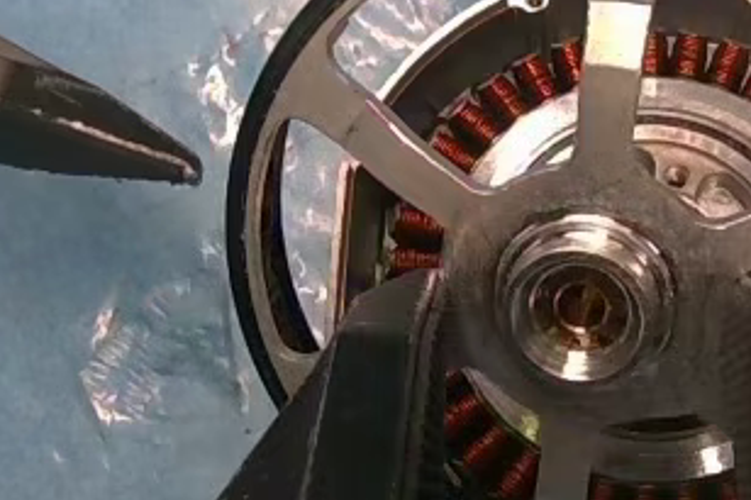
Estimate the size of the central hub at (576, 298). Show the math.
Actual size ≈ 1.7 cm
Endpoints: (515, 337), (656, 249)
Apparent size = √((656 - 515)² + (337 - 249)²) = 166 px
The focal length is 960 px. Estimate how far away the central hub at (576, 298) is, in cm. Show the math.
Depth = focal length × actual size / apparent size = 960 × 1.7 / 166 = 9.8 cm
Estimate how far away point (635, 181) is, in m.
0.096
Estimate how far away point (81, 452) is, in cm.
17.3
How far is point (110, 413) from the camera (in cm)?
17.5
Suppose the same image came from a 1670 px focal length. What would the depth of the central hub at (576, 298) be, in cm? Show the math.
Depth = focal length × actual size / apparent size = 1670 × 1.7 / 166 = 17.1 cm
